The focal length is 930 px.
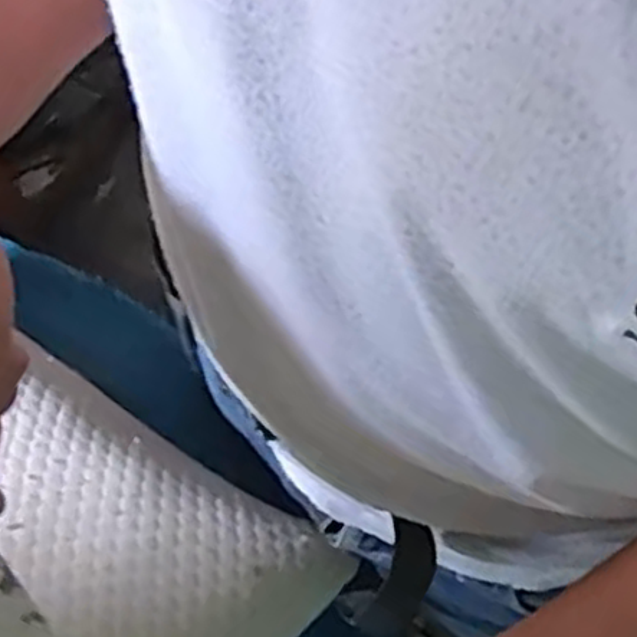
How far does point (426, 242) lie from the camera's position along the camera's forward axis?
0.731 feet

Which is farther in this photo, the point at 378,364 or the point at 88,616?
the point at 88,616

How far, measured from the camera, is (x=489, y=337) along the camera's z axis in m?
0.240

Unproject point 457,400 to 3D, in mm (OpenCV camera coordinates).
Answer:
(42, 25, 276)

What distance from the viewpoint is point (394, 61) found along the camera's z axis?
19.7 centimetres

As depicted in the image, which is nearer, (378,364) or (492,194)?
(492,194)

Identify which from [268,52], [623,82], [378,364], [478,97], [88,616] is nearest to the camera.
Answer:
[623,82]

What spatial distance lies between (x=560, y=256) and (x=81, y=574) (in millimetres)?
438

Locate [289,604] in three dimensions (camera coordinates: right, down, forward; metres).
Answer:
(-0.018, 0.184, 0.586)

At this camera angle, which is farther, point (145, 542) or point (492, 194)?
point (145, 542)

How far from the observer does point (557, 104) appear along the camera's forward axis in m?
0.175

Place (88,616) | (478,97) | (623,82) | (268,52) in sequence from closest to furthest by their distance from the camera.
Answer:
(623,82), (478,97), (268,52), (88,616)

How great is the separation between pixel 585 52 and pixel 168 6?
0.427 feet

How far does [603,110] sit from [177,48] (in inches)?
5.30

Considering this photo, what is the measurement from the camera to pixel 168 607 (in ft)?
1.821

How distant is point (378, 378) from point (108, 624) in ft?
1.090

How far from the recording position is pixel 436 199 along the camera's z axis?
0.208m

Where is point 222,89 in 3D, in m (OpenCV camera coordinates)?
(-0.025, -0.059, 0.250)

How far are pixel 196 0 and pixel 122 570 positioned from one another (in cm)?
40.6

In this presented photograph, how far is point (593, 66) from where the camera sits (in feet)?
0.544

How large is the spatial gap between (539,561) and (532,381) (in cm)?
19.8

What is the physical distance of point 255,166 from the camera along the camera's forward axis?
261 mm

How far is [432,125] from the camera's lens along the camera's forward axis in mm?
196
